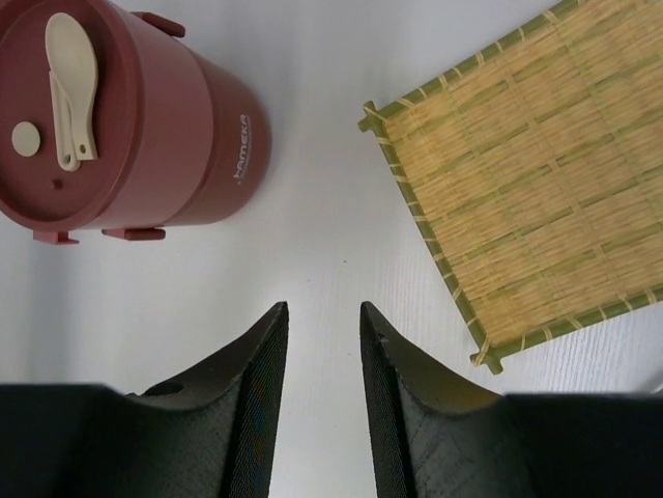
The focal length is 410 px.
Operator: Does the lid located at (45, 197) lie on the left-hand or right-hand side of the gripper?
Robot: left
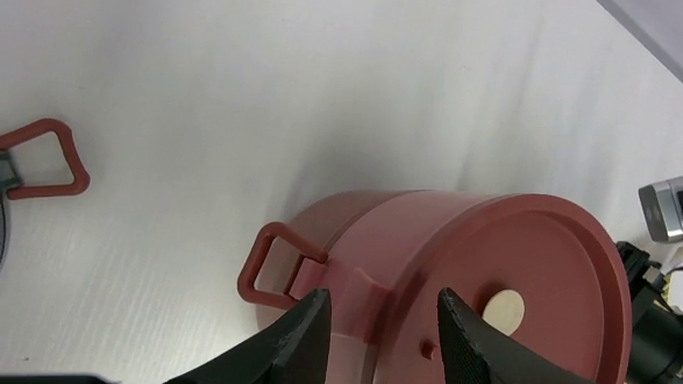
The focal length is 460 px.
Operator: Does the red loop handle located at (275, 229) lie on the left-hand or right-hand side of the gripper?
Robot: left
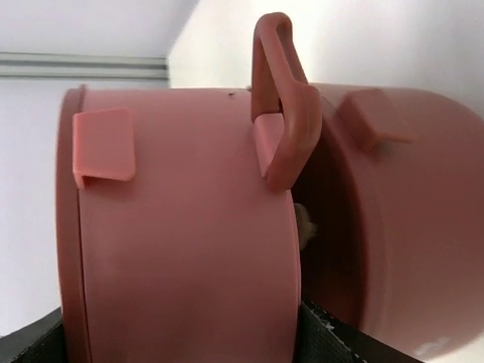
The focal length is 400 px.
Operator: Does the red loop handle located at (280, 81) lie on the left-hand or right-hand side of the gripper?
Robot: right
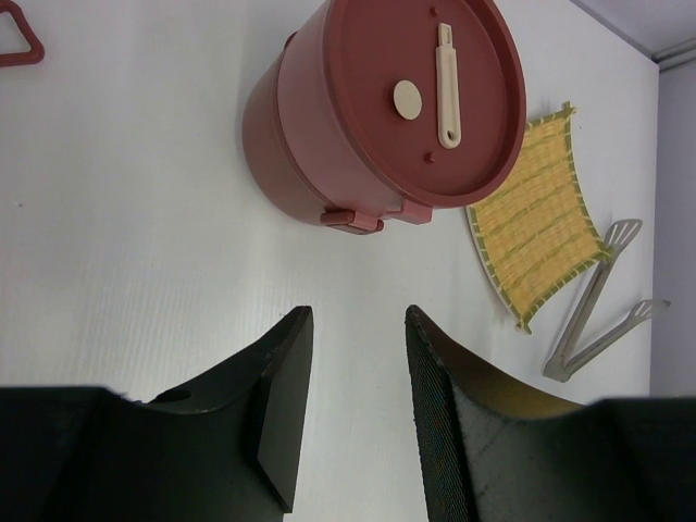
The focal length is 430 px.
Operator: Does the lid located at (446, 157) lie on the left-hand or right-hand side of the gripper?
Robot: right
